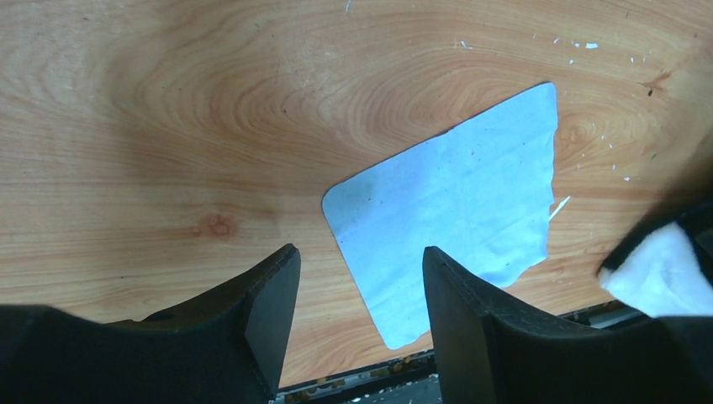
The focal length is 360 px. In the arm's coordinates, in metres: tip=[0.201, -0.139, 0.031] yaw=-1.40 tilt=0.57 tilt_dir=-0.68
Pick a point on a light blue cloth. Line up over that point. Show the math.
Light blue cloth: at (456, 195)
Going straight down, the gripper lands at: (338, 221)
Offset right in the image ≈ 0.067 m
Offset up in the image ≈ 0.000 m
Image right, in the arm's axes = (cos(yaw), sin(yaw)) = (cos(-1.40), sin(-1.40)) = (0.170, -0.985)
Image up, in the arm's axes = (-sin(yaw), cos(yaw)) = (0.985, 0.170)
Move = offset right · image right + offset up · image up = 0.067 · (0.170, -0.985) + 0.000 · (0.985, 0.170) = (0.011, -0.066) m
New position = tip + move = (0.201, -0.139) + (0.011, -0.066) = (0.212, -0.205) m
Distance to move = √(0.011² + (-0.066)²) = 0.067 m
Lined up to begin with (within 0.02 m)? 0.067 ≥ 0.02, so no
